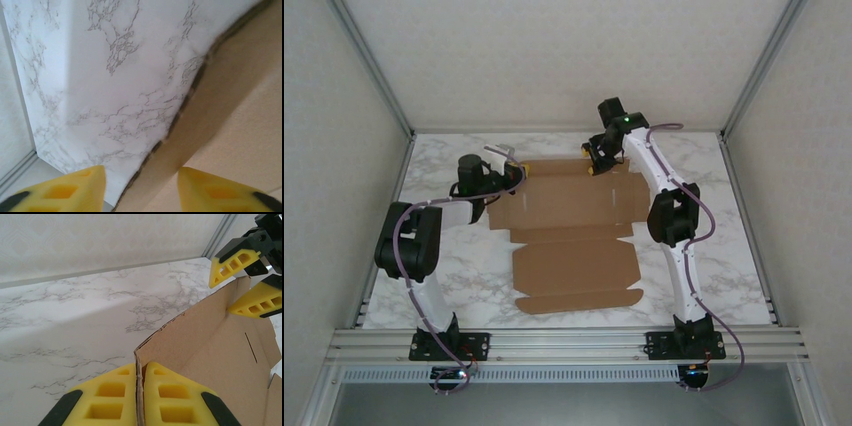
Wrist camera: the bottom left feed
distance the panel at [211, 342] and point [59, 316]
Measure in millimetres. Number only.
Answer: 230
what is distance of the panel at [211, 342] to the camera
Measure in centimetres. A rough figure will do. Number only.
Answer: 18
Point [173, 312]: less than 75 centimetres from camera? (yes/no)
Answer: Yes.
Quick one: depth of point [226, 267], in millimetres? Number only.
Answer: 199
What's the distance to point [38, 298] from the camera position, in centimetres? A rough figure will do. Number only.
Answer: 29
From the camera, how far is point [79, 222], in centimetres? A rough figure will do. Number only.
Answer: 32
